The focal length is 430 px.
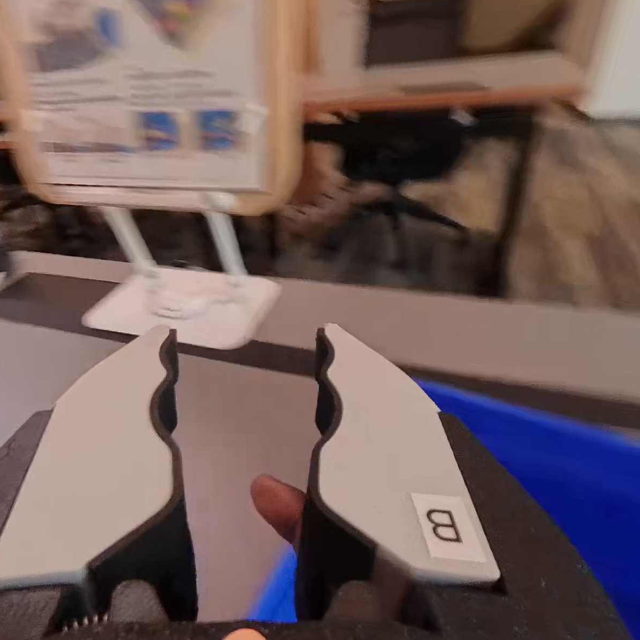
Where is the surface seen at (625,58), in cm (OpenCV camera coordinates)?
(218.7, -189.1, 383.5)

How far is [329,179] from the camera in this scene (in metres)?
3.282

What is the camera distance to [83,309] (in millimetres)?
566

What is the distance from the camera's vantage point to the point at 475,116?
5.001ft

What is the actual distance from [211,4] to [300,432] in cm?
37.7

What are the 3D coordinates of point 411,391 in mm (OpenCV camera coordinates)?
(20, 17, 103)

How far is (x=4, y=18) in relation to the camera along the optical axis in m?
0.433

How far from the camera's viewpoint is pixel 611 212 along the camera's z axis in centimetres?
258.7

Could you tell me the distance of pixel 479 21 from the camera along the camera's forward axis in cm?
563.9

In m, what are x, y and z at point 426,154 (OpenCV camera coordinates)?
(0.399, -0.647, 1.912)

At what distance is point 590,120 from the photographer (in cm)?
419.1

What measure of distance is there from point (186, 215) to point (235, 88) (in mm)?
2582

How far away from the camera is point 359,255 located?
2280 millimetres

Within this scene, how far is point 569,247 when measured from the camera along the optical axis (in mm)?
2285

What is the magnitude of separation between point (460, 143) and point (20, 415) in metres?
1.933
